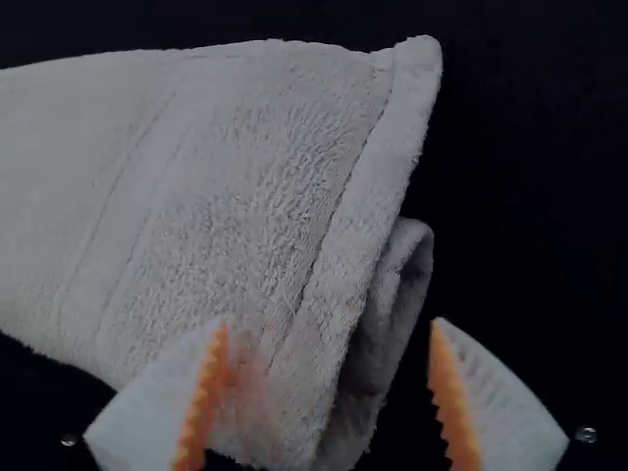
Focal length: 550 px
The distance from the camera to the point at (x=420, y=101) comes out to 14.3 cm.
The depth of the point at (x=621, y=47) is 14.2 cm.
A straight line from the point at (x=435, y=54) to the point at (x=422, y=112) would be 2.2 cm long.
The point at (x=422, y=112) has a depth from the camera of 14.1 cm.
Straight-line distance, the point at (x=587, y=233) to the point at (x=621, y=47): 6.6 cm.
